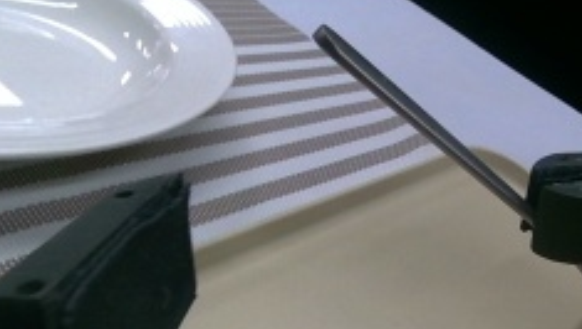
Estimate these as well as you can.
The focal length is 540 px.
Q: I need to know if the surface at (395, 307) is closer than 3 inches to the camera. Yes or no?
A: no
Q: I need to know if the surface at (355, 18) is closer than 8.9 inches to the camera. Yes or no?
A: no
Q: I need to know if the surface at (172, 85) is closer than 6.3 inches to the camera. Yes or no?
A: no
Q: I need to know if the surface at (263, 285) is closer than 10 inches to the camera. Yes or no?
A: yes
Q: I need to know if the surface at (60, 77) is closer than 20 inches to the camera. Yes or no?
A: yes
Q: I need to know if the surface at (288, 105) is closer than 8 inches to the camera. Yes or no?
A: no
